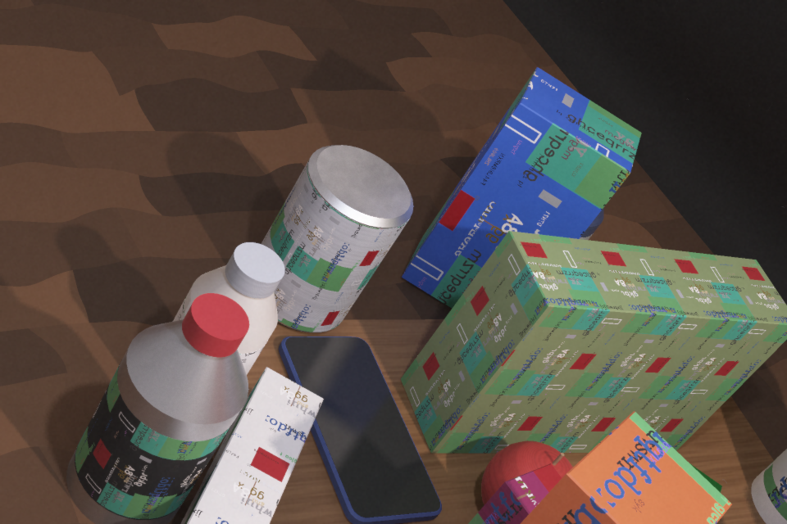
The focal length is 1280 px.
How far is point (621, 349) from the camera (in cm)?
80.5
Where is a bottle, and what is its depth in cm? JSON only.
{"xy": [162, 416], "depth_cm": 61.8}
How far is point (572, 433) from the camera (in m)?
0.869
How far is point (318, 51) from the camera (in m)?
1.115
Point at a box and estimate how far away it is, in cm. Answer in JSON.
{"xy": [526, 183], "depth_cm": 86.9}
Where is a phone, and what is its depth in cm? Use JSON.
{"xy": [361, 431], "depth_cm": 79.8}
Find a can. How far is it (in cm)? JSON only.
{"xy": [334, 234], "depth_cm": 79.0}
